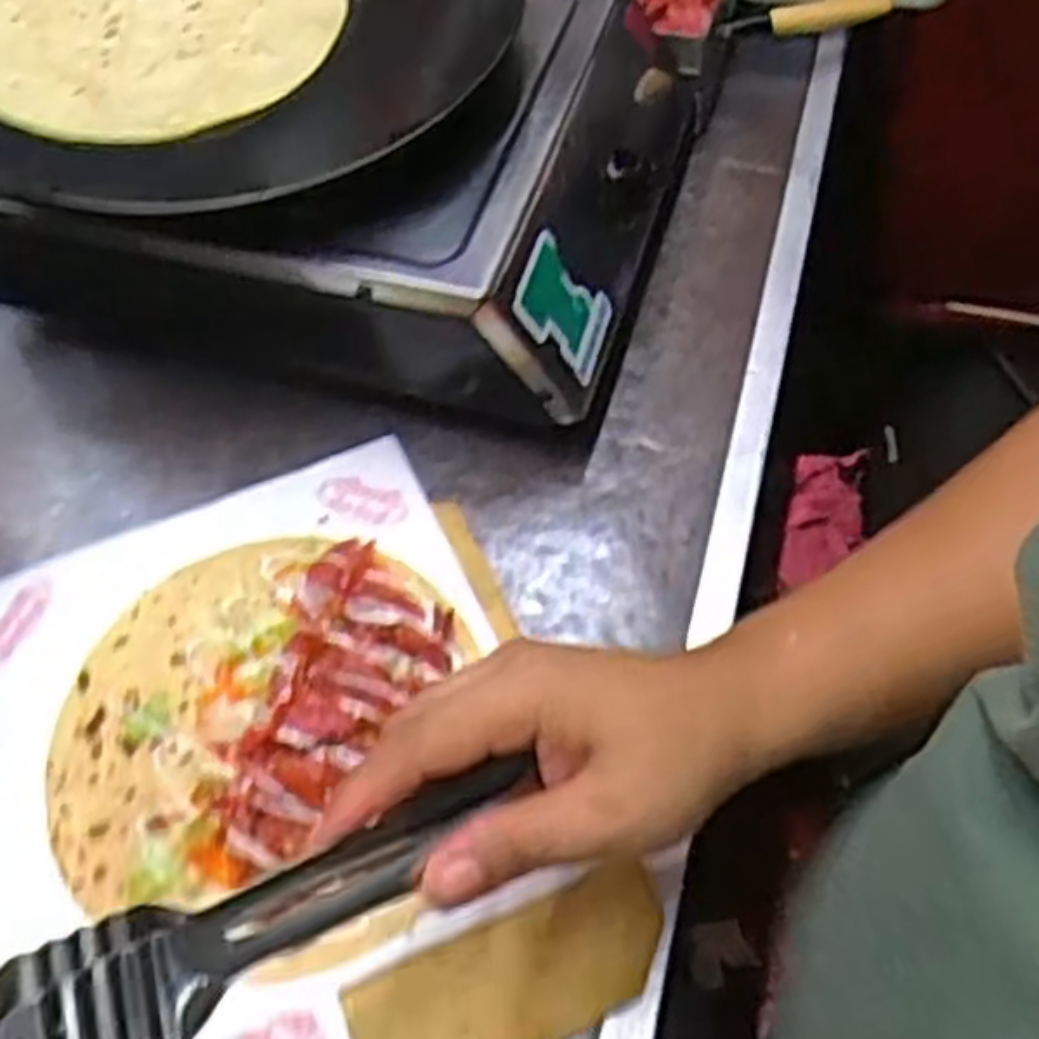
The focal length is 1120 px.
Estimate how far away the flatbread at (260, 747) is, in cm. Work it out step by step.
Opposite edges: (389, 554), (81, 912)
Actual size ≈ 21.8 cm
Size in the image = √((389 - 81)² + (912 - 554)²) = 472 px
Depth = focal length × actual size / size in the image = 1120 × 21.8 / 472 = 51.7 cm
